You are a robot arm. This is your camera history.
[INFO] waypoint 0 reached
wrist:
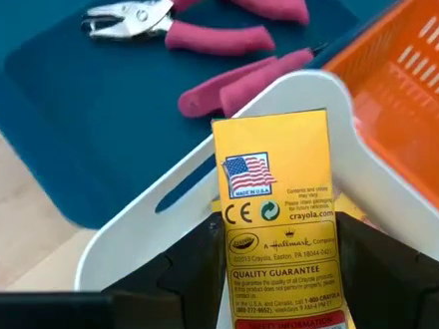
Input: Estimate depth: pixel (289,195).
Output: roughly 9.2cm
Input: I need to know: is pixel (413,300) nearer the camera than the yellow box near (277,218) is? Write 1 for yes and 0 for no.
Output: 1
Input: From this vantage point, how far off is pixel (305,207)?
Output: roughly 9.1cm
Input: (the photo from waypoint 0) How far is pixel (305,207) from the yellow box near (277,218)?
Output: roughly 0.9cm
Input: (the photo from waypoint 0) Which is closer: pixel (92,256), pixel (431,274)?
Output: pixel (431,274)
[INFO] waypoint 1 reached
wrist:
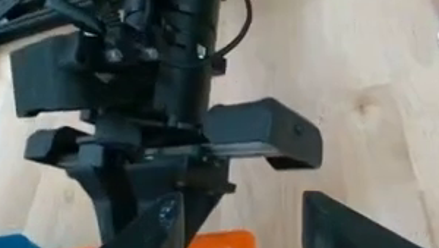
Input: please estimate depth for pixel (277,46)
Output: roughly 45.2cm
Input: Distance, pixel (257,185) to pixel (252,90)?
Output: roughly 10.3cm
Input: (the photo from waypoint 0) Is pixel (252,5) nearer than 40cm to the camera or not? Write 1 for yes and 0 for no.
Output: 1
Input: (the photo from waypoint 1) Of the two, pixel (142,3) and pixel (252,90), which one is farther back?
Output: pixel (252,90)
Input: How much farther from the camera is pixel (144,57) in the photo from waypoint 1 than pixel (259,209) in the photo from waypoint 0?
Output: 13.8cm
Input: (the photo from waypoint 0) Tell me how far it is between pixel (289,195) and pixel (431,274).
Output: roughly 4.0cm
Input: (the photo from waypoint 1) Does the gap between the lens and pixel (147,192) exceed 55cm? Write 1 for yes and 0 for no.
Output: 0
